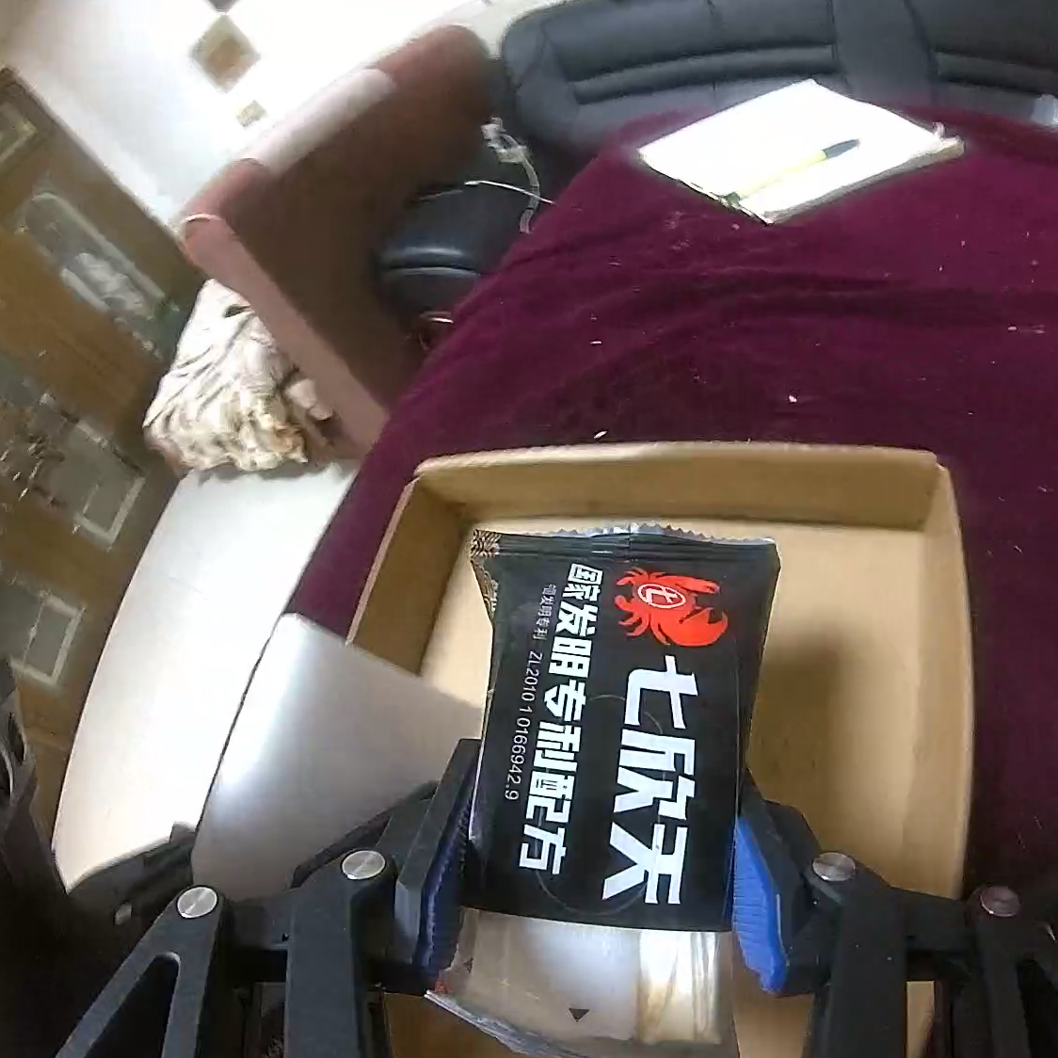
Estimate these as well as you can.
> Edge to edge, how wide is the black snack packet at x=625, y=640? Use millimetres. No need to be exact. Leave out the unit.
48
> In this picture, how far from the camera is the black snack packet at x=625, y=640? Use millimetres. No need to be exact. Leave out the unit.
108
